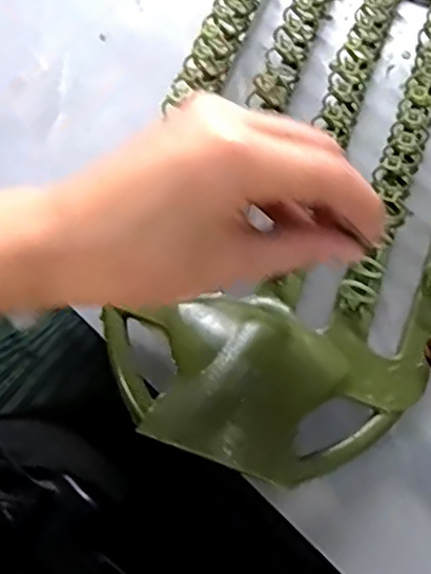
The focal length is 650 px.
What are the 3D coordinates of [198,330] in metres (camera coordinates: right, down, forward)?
(-0.007, 0.021, 0.334)

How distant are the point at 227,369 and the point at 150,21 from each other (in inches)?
9.68

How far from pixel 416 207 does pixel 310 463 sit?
164 millimetres

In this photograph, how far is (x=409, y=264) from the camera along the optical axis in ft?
1.238

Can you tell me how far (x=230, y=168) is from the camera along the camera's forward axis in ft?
0.744

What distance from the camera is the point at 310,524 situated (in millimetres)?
362

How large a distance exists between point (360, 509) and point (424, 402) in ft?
0.220

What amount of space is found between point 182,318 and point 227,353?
0.031 m

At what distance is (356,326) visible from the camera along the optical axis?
34.2cm

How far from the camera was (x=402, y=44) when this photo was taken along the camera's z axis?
0.407 metres

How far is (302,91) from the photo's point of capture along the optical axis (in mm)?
408

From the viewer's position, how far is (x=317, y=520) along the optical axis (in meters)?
0.362

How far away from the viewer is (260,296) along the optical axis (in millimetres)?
345

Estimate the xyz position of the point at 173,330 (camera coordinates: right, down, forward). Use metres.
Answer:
(-0.020, 0.021, 0.337)

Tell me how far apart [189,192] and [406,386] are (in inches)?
6.75

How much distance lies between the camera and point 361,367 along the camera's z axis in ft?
1.097

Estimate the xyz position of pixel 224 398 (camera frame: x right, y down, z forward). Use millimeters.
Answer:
(6, 51, 311)
